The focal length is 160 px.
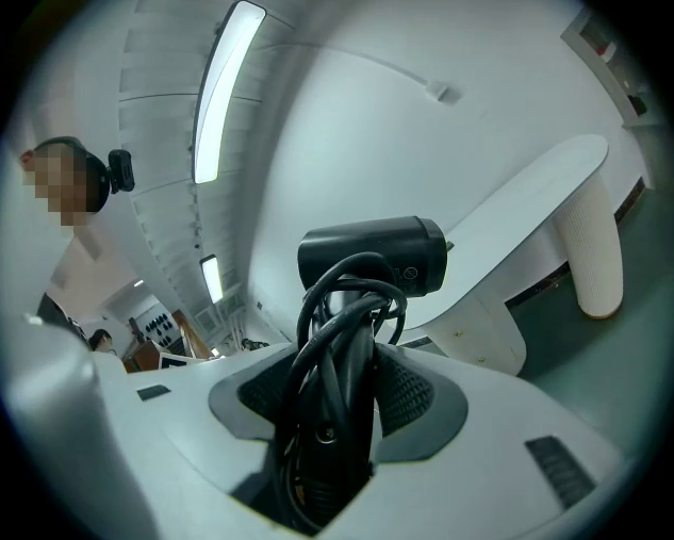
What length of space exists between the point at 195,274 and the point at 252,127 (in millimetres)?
2044

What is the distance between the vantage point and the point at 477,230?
551 millimetres

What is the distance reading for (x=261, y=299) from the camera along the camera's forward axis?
286.6 cm

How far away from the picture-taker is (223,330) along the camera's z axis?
3.755m

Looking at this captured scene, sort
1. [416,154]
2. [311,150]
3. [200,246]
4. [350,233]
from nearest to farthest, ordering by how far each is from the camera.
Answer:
[350,233] < [416,154] < [311,150] < [200,246]

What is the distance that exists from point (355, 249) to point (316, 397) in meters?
0.105

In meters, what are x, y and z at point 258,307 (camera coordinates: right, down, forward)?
(-1.686, 0.801, 3.212)

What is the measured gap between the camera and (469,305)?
448 mm

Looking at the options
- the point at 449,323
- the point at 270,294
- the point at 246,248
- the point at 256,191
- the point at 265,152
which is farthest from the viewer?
the point at 270,294

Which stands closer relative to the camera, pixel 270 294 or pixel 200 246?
pixel 200 246

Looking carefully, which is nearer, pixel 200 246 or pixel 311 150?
pixel 311 150

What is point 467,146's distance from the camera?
559mm

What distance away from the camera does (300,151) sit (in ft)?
3.479

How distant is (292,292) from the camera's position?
2.102m

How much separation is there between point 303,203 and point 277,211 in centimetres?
37.7

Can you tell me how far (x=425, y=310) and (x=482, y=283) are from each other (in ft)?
0.694

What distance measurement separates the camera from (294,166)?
3.786 ft

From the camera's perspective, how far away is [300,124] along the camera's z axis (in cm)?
93.3

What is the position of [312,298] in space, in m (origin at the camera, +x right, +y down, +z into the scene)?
(-0.015, 0.018, 0.098)

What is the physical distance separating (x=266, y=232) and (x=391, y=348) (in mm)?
1928

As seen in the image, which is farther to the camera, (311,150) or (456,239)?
(311,150)

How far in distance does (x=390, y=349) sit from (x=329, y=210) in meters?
1.226

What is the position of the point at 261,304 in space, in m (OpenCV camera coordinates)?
(-1.500, 0.679, 2.998)
